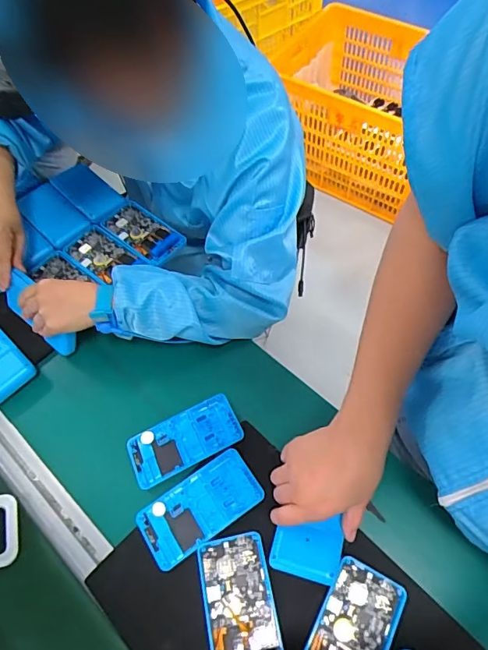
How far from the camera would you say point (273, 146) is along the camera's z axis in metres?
0.55

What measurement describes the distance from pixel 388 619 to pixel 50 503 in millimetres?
399

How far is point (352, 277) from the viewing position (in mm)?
1483

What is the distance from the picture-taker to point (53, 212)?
72.2 centimetres

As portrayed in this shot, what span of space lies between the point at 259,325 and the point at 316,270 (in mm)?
889

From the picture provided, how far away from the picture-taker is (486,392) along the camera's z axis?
0.34 metres

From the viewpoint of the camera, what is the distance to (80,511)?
53.6 cm

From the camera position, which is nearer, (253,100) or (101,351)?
(253,100)

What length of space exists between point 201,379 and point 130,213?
0.32 m

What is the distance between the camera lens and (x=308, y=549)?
1.517 ft

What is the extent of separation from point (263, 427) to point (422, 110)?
38.8 cm

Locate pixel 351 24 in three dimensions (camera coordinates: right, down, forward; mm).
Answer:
(388, -1088, 1622)

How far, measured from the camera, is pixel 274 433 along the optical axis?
1.860ft

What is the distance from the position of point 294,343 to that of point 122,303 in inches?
37.59

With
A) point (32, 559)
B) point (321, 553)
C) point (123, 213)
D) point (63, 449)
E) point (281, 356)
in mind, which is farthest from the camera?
point (281, 356)

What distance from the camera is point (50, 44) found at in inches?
20.37

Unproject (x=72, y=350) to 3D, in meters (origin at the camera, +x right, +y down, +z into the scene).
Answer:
(-0.235, 0.035, 0.617)

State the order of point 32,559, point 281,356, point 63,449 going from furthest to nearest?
point 281,356 > point 63,449 > point 32,559

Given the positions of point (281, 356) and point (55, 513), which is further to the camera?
point (281, 356)

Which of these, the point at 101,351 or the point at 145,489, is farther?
the point at 101,351

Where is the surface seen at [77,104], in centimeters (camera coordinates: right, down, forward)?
(-20.7, -27.5, 55.8)

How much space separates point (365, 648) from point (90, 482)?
0.35 m

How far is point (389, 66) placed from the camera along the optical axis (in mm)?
1679
